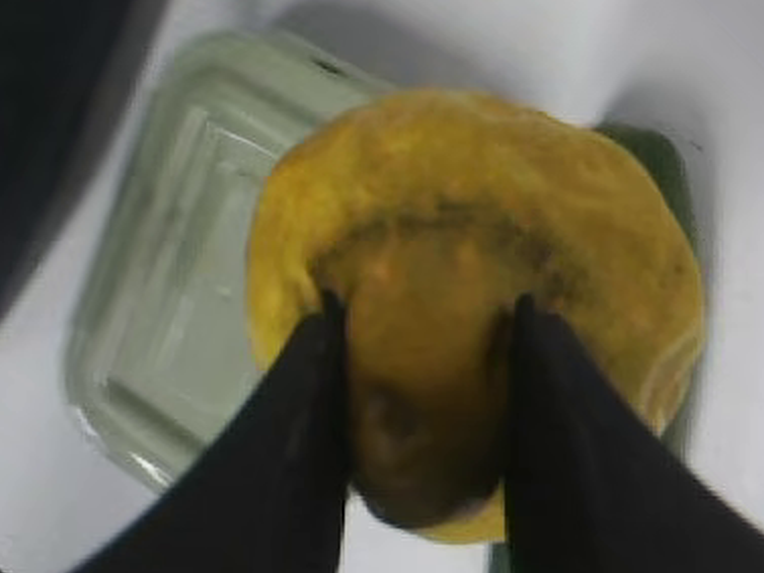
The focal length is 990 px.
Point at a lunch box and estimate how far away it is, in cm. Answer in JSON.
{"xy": [181, 272], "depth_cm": 30.2}
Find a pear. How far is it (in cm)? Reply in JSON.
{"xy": [596, 231], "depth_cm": 12.5}
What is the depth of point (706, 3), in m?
0.297
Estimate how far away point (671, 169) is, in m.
0.285
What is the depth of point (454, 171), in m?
0.124
